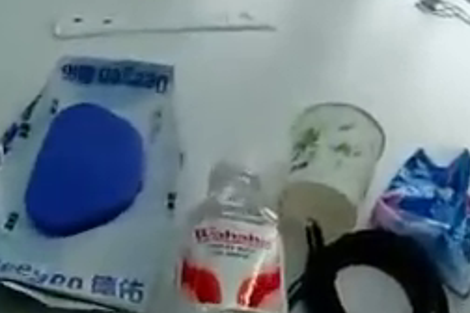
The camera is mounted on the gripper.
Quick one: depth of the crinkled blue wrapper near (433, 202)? 31.1 cm
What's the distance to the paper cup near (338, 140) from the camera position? 25.9 cm
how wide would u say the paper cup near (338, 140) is 5.4 cm
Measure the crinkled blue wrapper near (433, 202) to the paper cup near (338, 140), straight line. 12.0 cm
